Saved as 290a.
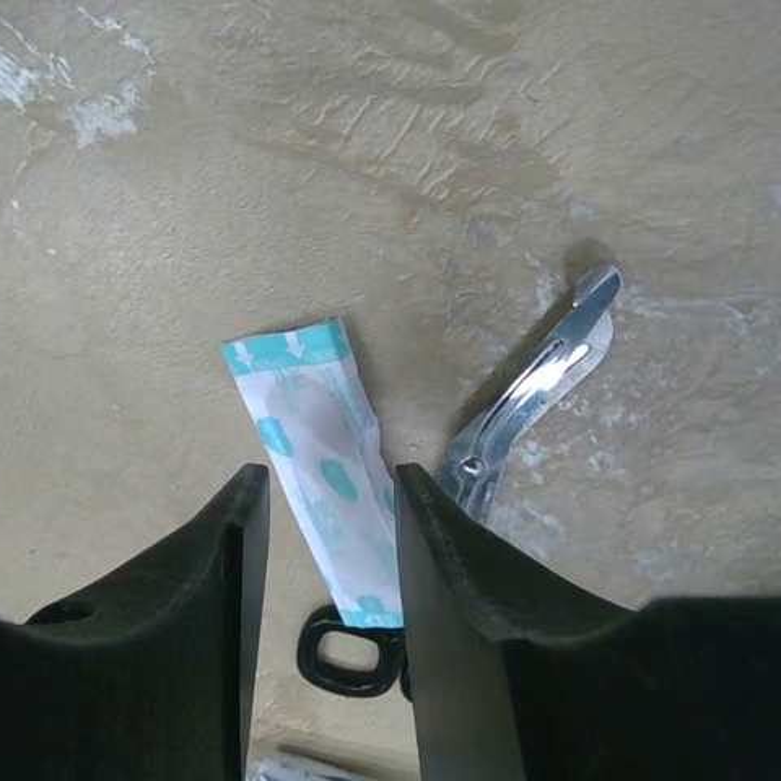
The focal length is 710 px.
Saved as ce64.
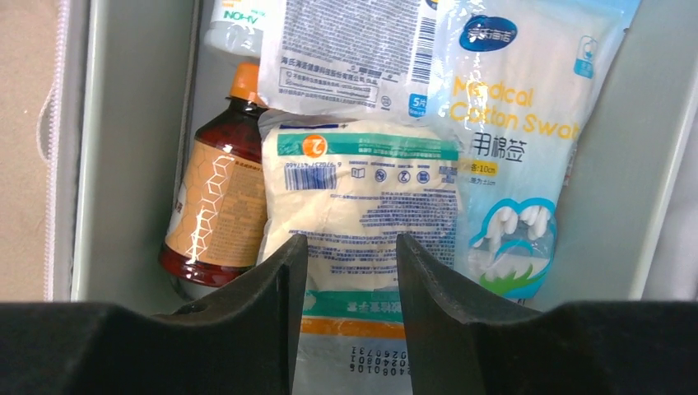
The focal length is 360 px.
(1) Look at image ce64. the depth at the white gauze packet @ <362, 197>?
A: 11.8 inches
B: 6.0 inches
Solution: B: 6.0 inches
